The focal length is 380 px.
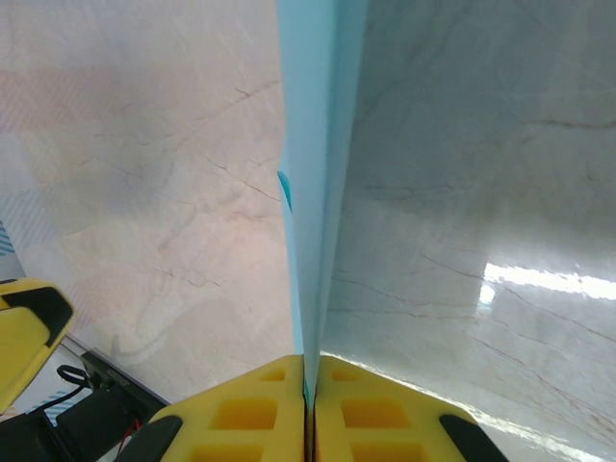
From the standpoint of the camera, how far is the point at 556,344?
115 millimetres

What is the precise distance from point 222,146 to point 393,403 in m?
0.141

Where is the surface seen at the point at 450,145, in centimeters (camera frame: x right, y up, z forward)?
(4.4, 2.6, 11.3)

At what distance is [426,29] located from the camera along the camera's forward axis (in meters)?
0.106

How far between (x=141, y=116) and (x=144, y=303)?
16.0 cm

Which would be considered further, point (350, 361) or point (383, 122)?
point (350, 361)

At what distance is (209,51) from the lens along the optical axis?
161mm

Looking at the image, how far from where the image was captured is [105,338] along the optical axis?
41.5cm

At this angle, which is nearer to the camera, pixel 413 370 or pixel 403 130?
pixel 403 130

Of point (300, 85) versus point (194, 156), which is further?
point (194, 156)

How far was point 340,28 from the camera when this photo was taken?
0.116m

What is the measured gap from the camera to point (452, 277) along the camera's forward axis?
0.421 ft

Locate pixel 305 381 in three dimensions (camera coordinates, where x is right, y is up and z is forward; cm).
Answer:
(0.0, -3.0, 7.5)

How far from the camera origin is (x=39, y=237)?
434 millimetres

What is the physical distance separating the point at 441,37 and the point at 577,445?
0.444 feet

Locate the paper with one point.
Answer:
(318,144)

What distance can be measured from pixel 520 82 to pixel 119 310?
35.9 cm

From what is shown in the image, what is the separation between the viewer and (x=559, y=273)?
0.107 meters
